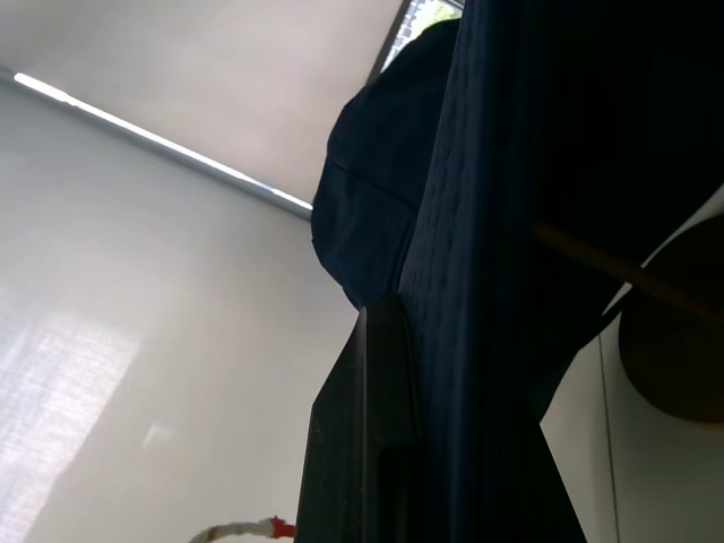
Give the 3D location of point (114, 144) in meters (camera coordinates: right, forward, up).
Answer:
(-0.458, 0.814, 0.240)

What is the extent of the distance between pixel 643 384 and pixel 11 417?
777 mm

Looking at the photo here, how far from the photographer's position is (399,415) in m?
0.06

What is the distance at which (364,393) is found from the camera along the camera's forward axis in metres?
0.07

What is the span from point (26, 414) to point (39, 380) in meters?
0.05

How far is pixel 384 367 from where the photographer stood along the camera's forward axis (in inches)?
2.70

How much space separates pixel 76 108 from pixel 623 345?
935 millimetres

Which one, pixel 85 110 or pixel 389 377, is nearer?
pixel 389 377

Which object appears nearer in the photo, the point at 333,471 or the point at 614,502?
the point at 333,471

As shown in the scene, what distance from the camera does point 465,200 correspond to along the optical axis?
2.52 inches

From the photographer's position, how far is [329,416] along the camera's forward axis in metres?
0.07

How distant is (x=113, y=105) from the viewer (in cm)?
83.7

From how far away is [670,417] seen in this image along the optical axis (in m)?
0.32

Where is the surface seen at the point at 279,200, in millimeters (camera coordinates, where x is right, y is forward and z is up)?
(-163, 878, 144)

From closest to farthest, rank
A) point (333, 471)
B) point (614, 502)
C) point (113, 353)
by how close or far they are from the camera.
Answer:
point (333, 471), point (614, 502), point (113, 353)

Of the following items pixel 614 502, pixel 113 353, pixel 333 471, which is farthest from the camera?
pixel 113 353

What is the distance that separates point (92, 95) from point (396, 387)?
0.98m

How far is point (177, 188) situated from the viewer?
2.719 ft

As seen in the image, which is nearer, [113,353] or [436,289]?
[436,289]

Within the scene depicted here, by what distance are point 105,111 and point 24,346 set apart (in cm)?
45.2

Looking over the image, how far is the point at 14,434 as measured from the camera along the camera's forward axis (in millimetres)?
616

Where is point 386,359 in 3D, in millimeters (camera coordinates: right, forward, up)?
(4, 70, -13)

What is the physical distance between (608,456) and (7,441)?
2.437 ft
